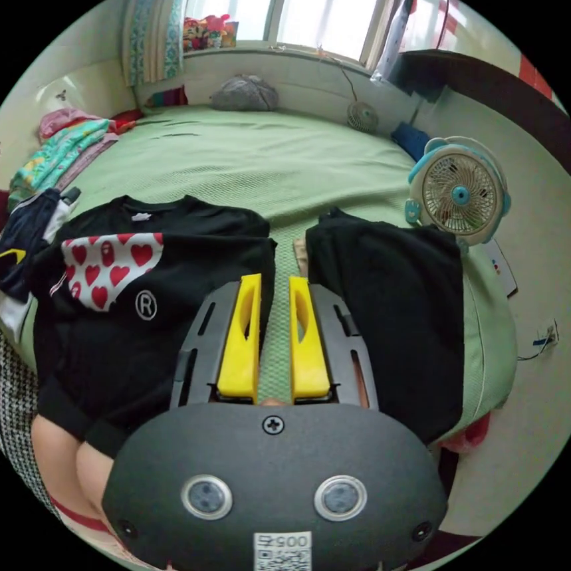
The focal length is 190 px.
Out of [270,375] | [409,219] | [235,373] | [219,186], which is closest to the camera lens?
[235,373]

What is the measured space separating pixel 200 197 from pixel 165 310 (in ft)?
0.797

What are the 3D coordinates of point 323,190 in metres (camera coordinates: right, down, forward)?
(0.086, -0.213, 0.383)

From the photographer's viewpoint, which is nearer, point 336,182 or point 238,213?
point 238,213

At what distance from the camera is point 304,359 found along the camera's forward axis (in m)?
0.070

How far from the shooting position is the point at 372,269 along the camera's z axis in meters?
0.203

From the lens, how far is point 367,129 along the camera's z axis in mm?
832

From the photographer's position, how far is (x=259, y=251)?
24.9cm

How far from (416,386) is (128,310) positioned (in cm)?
35.9

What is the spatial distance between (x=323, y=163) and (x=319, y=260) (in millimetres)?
420

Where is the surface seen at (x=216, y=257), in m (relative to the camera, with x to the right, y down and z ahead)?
(-0.095, -0.039, 0.243)

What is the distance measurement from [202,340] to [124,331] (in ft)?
0.715

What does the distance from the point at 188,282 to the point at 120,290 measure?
10.1cm

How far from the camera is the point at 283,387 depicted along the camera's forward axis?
0.198 metres

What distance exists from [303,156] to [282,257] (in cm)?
40.6

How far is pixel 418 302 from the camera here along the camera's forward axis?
0.196 meters

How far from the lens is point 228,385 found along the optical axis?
0.060 meters

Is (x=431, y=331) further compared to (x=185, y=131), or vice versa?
(x=185, y=131)

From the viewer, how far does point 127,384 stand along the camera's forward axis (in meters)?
0.161

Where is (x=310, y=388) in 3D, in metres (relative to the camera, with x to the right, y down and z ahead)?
(0.009, 0.037, 0.061)

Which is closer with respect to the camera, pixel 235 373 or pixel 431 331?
pixel 235 373

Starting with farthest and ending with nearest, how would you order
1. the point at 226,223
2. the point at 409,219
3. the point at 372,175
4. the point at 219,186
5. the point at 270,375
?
the point at 372,175, the point at 409,219, the point at 219,186, the point at 226,223, the point at 270,375

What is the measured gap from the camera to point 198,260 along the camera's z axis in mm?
238
